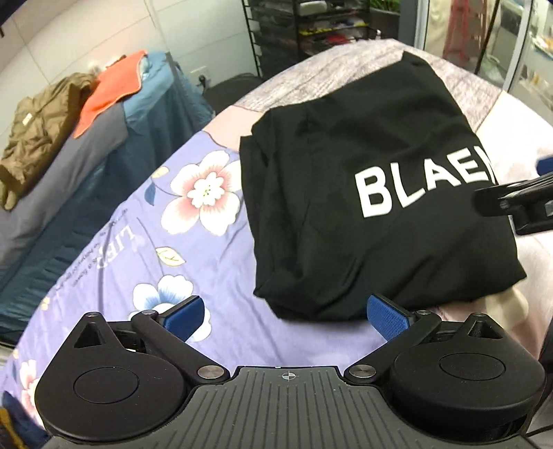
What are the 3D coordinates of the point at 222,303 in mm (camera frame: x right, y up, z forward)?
(-77, -78, 290)

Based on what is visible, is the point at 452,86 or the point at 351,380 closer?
the point at 351,380

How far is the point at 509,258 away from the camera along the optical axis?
0.178m

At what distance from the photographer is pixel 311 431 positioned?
4.2 centimetres

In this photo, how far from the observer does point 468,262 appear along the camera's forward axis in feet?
0.632

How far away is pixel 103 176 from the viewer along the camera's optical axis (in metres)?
0.582

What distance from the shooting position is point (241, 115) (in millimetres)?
419

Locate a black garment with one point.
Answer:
[363, 173]

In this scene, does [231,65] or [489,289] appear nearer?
[489,289]

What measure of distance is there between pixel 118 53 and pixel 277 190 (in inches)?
46.91

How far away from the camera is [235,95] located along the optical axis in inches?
34.34

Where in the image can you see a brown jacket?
[31, 137]

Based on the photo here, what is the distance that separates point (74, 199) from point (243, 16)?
1.083 meters

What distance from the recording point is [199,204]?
1.232 feet

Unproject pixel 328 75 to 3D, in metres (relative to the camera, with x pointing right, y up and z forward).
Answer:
(0.072, 0.289, 0.396)

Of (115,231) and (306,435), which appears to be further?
(115,231)

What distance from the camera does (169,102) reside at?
0.617m

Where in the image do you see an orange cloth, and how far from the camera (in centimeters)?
(110, 86), 51.8 centimeters

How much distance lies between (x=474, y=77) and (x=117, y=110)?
2.635 ft

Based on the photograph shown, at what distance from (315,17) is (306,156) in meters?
0.737

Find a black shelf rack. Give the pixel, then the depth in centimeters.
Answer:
[311, 31], 68.7 centimeters

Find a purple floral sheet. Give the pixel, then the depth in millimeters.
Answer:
(144, 249), 370 millimeters
